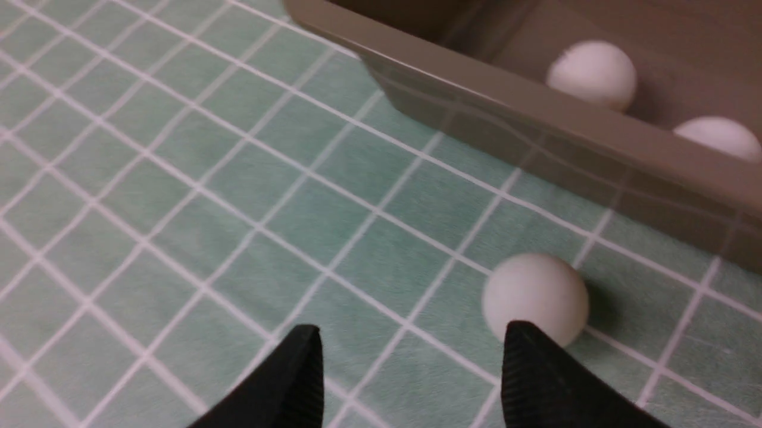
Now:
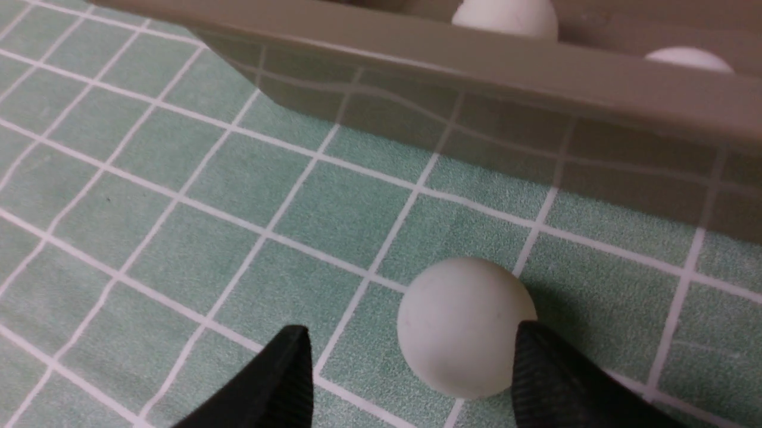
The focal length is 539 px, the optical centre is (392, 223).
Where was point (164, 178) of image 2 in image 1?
[296, 155]
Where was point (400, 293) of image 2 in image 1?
[480, 273]
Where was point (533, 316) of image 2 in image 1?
[585, 302]
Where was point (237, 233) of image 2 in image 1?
[354, 208]
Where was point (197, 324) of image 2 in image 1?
[320, 273]
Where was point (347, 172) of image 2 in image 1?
[445, 172]
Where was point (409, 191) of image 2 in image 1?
[494, 195]
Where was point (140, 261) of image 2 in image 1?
[276, 218]
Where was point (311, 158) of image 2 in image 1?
[416, 156]
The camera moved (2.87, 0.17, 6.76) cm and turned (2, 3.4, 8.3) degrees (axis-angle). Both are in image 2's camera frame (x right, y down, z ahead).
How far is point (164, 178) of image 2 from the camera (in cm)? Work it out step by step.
In image 1: (296, 155)
Lens distortion: small
Without the rotation = (296, 155) rotated by (-2, -3.4, -8.3) degrees = (256, 190)
Shift in x = 256 - 164 = 92 px
Pixels from centre = 256 - 392 = -136 px
Depth = (focal length * move right - pixels from centre * move ahead) / shift = (539 * 2.87 - (-136) * 6.76) / 92 = (1546.93 - (-919.36)) / 92 = 2466.29 / 92 = 26.8 cm
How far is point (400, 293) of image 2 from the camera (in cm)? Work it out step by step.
In image 1: (480, 273)
Lens distortion: small
Without the rotation = (480, 273) rotated by (-2, -3.4, -8.3) degrees = (455, 281)
Shift in x = 455 - 400 = 55 px
Pixels from centre = 455 - 392 = 63 px
Depth = (focal length * move right - pixels from centre * move ahead) / shift = (539 * 2.87 - 63 * 6.76) / 55 = (1546.93 - 425.88) / 55 = 1121.05 / 55 = 20.4 cm
